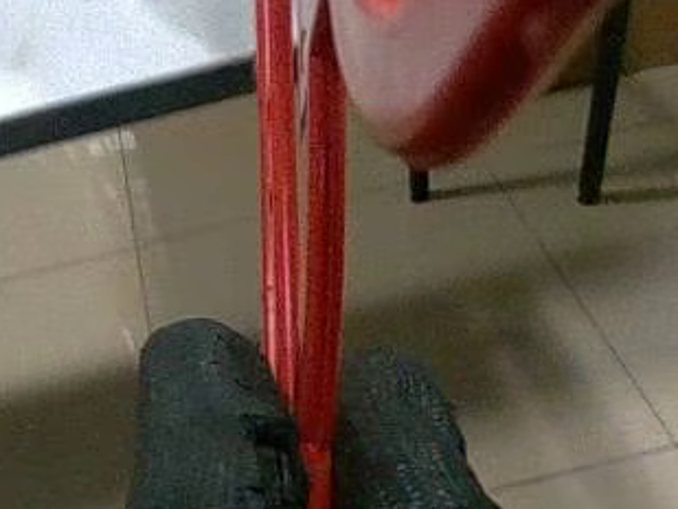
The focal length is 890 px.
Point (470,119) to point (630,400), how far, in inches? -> Around 39.4 in, point to point.
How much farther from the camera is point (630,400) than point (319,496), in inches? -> Close to 36.4 in.
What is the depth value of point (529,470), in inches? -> Roughly 37.4 in.
